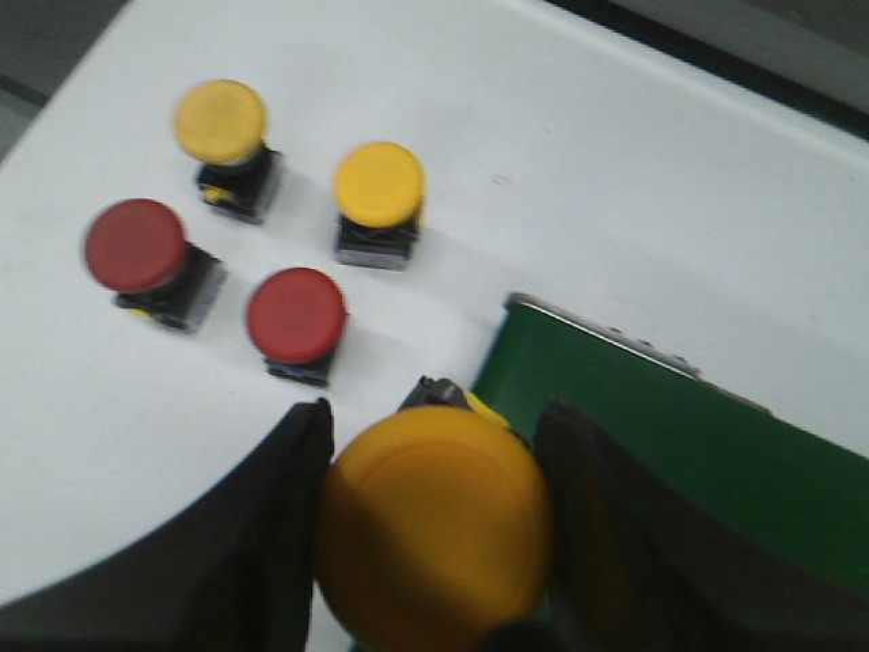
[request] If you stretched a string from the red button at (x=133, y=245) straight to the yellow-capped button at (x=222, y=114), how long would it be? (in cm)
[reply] Roughly 6.4 cm.
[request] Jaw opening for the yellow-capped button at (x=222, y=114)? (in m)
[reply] Looks like 0.036 m.
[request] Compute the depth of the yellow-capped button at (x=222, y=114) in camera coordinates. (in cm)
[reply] 27.5 cm from the camera.
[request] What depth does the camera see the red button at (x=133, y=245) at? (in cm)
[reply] 25.7 cm.
